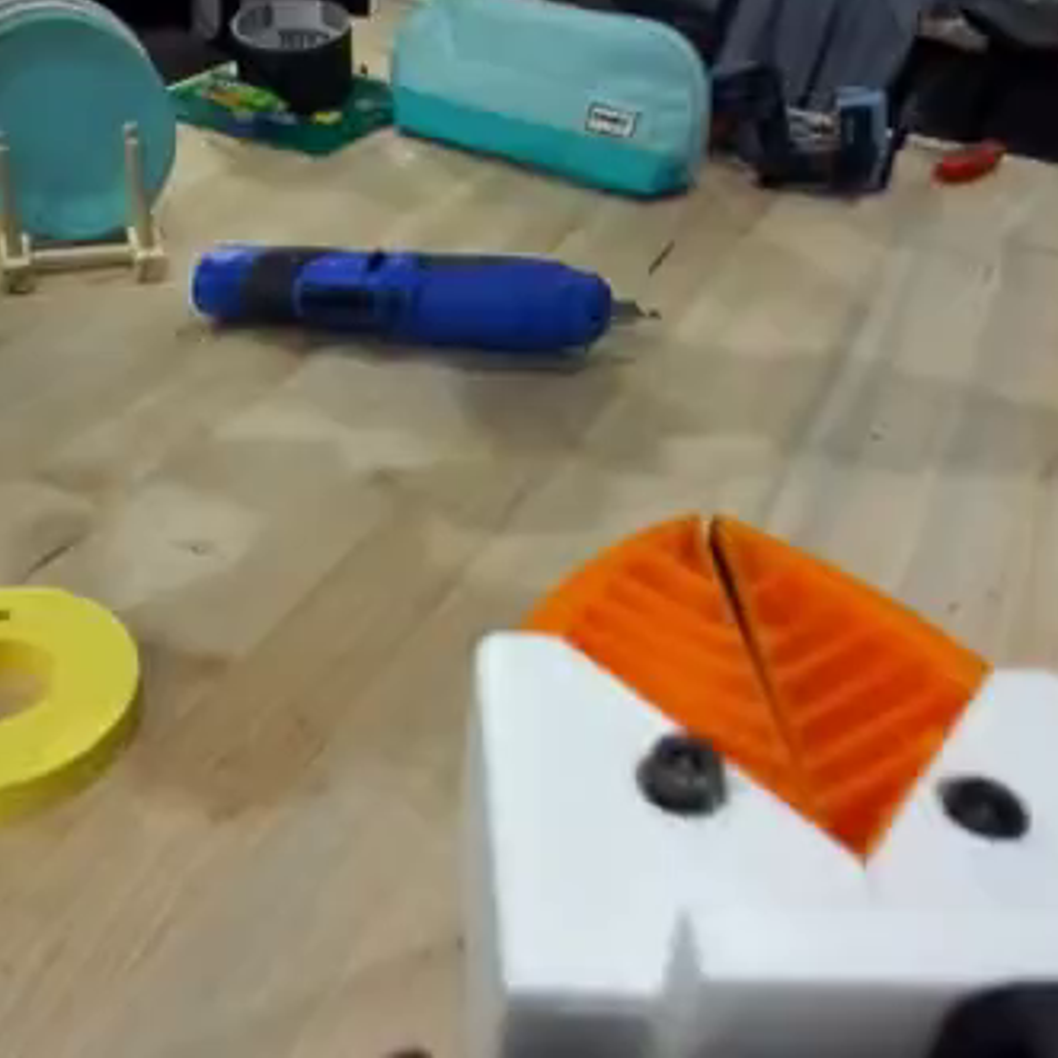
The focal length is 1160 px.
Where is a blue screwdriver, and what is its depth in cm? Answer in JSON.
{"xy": [404, 292], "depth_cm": 55.6}
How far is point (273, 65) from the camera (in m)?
0.793
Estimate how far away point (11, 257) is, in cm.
60.7
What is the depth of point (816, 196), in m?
0.778
